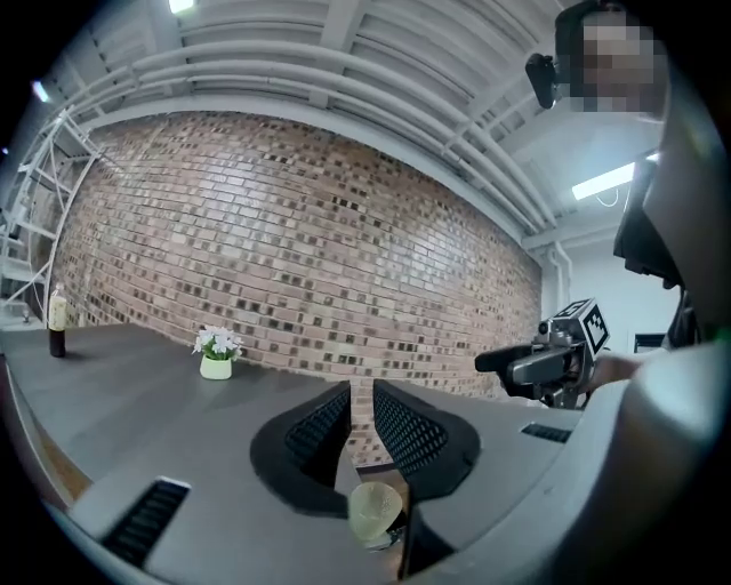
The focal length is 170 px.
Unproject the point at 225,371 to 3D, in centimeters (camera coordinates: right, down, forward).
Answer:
(-55.5, 32.0, 52.8)

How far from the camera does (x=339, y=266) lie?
952 mm

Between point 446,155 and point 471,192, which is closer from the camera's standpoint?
point 446,155

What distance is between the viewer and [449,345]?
119.5 cm

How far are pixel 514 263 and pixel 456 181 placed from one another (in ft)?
3.951

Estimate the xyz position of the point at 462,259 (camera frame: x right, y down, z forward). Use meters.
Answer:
(0.789, -0.255, 1.313)

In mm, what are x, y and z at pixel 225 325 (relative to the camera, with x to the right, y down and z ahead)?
(-714, 175, 721)

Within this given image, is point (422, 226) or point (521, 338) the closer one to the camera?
point (422, 226)

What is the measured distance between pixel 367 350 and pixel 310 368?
335 millimetres

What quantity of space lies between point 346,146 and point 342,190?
41.4 cm

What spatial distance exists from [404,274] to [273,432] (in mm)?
1096

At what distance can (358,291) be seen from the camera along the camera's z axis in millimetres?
979

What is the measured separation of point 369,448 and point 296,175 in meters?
1.826

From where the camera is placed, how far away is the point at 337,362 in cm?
90.4

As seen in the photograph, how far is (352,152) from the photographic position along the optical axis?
1048 mm

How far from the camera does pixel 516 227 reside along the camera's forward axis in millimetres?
1818

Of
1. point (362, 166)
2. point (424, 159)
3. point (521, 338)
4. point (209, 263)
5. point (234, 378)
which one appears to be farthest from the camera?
point (521, 338)

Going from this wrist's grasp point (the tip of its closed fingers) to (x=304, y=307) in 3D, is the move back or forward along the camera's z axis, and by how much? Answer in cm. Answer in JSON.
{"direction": "forward", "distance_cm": 75.9}

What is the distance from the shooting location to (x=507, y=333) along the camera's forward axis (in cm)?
152.8

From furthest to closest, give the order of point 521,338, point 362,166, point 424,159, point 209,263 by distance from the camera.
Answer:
point 521,338
point 424,159
point 362,166
point 209,263

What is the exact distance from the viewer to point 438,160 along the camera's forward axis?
1353 mm

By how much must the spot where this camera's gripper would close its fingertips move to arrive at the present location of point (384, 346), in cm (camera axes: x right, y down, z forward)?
(9.8, 28.6, 89.8)

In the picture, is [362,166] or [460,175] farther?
[460,175]

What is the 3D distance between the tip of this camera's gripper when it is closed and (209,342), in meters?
0.703

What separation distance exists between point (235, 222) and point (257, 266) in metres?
0.290

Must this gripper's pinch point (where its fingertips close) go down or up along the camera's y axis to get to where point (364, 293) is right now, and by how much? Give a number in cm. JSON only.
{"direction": "up", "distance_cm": 3.9}

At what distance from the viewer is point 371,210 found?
105.4 cm
